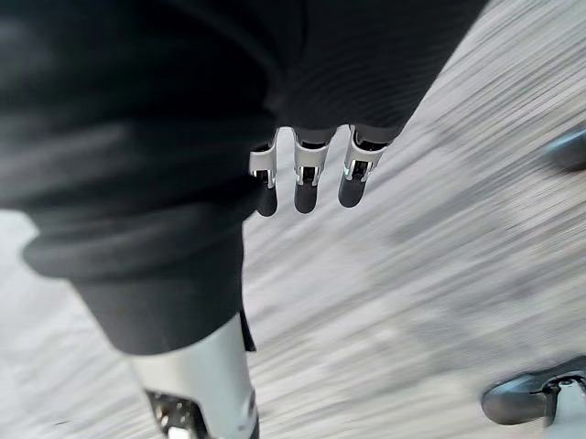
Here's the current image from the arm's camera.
How far away from the viewer does point (228, 348) sit? Report lengths in m.

0.068 m

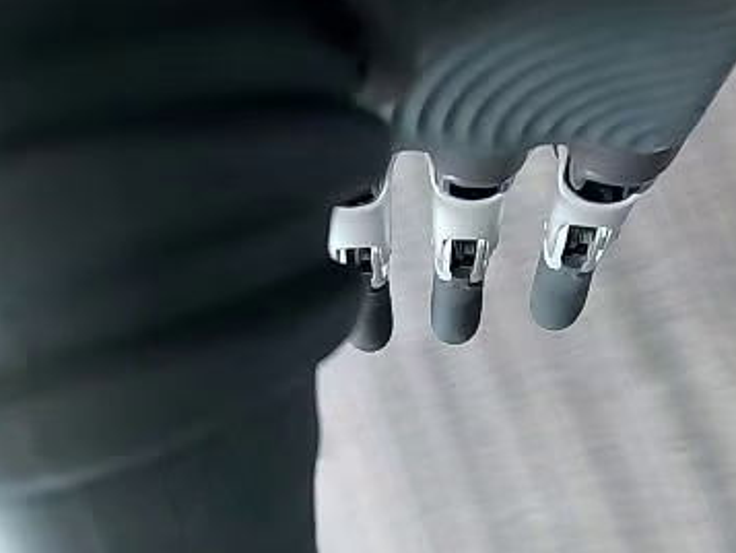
How far away from the viewer does point (320, 209) sit? Report lengths in m.

0.066 m

